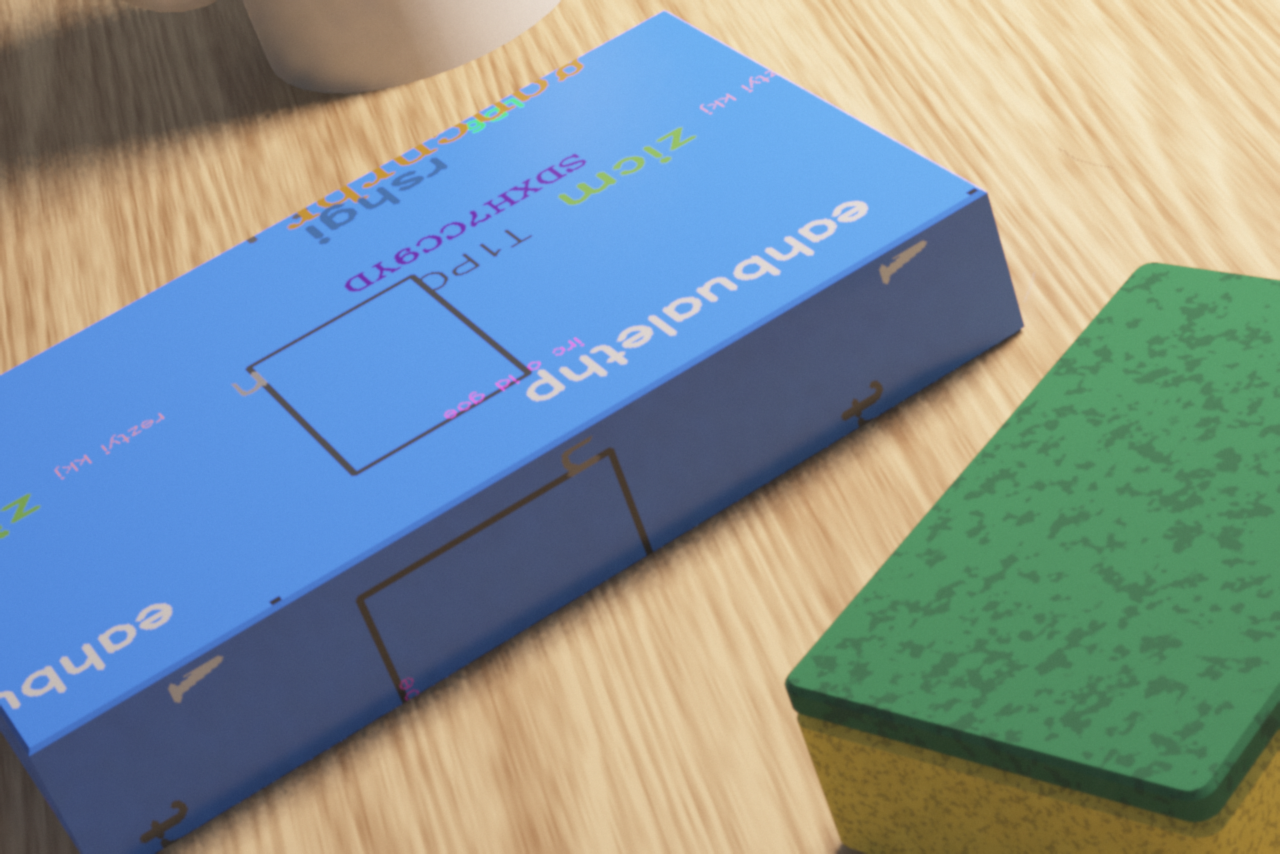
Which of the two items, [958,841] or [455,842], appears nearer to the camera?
[958,841]

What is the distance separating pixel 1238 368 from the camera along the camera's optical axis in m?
0.47

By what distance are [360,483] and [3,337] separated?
183 millimetres

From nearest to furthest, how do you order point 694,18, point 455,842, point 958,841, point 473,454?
point 958,841
point 455,842
point 473,454
point 694,18

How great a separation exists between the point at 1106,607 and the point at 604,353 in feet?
0.43

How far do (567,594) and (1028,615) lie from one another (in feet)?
0.39

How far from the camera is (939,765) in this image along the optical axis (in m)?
0.43

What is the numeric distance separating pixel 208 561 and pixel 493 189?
11.5 centimetres

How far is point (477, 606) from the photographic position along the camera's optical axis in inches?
20.70

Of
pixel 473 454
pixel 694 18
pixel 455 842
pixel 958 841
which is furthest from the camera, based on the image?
pixel 694 18

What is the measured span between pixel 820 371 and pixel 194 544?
117 mm

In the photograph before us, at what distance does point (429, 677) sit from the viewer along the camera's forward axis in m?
0.53

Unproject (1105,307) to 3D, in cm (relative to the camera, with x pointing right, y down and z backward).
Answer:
(7.8, -2.0, -49.8)

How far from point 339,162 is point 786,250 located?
18.4cm

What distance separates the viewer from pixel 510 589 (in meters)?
0.53

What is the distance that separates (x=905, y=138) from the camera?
24.88 inches

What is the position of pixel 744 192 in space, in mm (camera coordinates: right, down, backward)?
(20, -45, -569)

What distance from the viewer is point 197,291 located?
1.978 feet

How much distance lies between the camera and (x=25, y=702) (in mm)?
505

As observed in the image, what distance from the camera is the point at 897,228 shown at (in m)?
0.54

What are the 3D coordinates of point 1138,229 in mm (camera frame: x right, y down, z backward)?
(97, -38, -578)

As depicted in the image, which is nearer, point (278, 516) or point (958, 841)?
point (958, 841)
